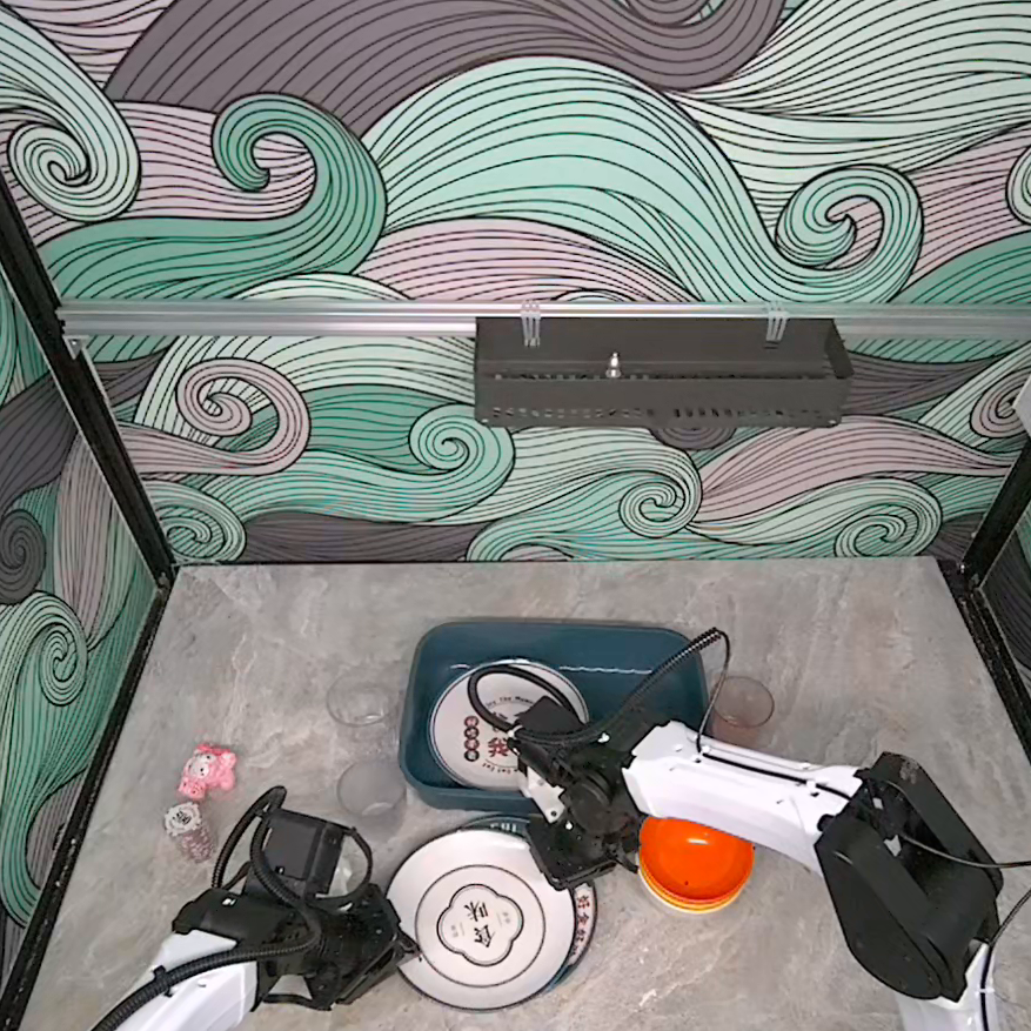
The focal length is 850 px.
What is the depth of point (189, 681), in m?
1.09
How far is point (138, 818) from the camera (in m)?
0.99
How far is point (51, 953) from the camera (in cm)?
87.9
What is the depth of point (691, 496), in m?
1.22
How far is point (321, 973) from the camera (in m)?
0.72
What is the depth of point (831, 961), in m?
0.88
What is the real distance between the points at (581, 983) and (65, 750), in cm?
67.2
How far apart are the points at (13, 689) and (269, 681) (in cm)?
29.1
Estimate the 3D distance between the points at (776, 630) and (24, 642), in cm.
93.1
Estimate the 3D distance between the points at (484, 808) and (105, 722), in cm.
53.4
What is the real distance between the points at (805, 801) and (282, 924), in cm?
37.9
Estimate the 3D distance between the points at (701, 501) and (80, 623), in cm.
84.1
